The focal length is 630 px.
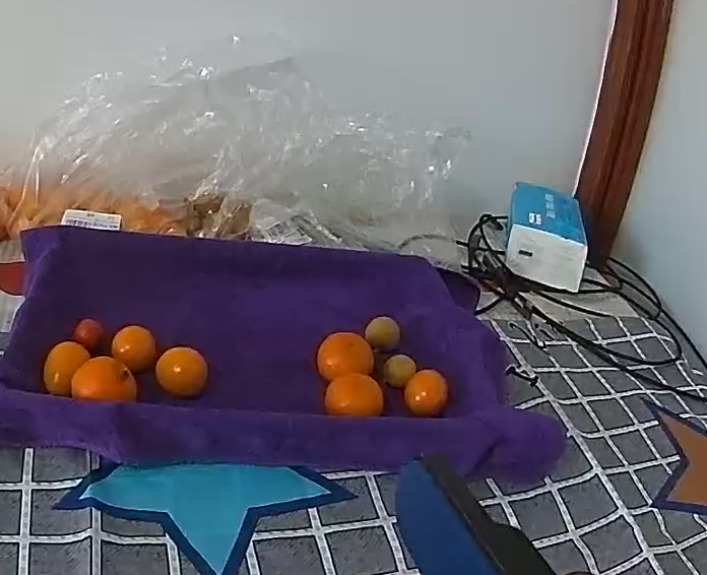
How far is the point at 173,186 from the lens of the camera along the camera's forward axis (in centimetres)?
57.9

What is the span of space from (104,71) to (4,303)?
0.26 metres

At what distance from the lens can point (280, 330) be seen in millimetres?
491

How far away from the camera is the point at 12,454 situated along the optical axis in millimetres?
328

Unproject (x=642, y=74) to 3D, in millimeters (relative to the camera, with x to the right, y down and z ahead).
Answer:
(389, -259, 712)

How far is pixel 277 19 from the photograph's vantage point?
593mm

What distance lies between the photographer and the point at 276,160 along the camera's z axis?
599mm

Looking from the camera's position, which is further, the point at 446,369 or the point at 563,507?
the point at 446,369

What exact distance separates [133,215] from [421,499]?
486 millimetres

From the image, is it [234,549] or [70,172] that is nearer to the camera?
[234,549]

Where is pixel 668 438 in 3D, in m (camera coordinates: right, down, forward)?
(0.279, 0.122, 0.477)

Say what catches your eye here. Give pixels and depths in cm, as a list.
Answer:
- purple towel tray [254, 293]: 52.4 cm

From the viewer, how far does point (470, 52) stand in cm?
68.1

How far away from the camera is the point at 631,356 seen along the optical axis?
572 mm

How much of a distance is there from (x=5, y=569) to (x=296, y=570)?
0.516ft

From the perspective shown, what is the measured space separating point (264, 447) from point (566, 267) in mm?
411

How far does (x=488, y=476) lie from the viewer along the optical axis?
410 millimetres

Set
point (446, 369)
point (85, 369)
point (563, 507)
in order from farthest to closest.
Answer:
point (446, 369) → point (563, 507) → point (85, 369)
